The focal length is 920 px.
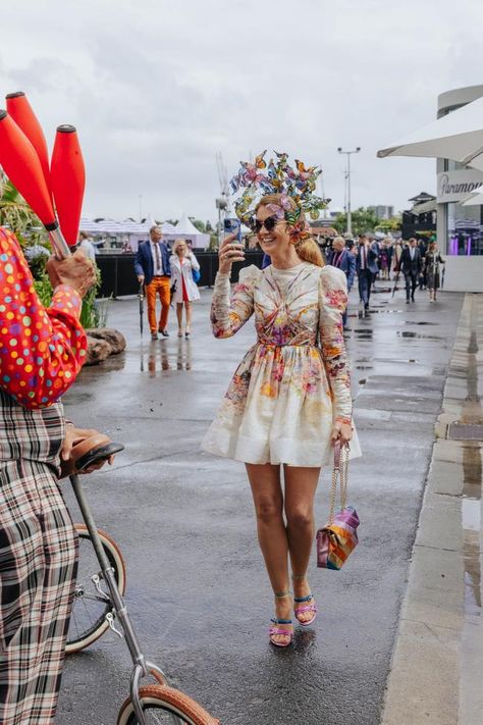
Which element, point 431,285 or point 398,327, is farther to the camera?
point 431,285

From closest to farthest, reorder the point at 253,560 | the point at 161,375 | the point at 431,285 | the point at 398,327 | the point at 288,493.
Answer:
the point at 288,493 → the point at 253,560 → the point at 161,375 → the point at 398,327 → the point at 431,285

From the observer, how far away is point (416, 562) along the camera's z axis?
16.5ft

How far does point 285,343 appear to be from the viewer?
4070 millimetres

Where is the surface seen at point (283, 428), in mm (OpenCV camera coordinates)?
(180, 282, 3926)

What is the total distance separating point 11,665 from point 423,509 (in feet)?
13.6

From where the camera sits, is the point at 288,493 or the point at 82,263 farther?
the point at 288,493

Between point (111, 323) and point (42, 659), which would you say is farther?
point (111, 323)

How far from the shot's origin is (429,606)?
4.45 metres

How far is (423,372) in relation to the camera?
41.1 feet

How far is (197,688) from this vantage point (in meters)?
3.66

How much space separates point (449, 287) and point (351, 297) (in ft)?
17.1

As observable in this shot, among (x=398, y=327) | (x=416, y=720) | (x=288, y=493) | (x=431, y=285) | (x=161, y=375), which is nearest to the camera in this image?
(x=416, y=720)

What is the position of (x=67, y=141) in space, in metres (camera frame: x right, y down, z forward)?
(-0.43, -0.54, 2.26)

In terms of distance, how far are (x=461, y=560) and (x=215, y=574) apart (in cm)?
137

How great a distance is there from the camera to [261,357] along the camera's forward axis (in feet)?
13.4

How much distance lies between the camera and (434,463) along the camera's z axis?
24.1 ft

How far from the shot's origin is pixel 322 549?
3934 mm

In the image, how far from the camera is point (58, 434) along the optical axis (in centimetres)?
234

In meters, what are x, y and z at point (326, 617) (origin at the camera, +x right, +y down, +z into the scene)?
(0.40, 1.21, 4.36)

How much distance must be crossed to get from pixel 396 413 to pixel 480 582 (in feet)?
15.6

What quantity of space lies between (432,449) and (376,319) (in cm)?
1376

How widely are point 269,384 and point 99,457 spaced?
149cm
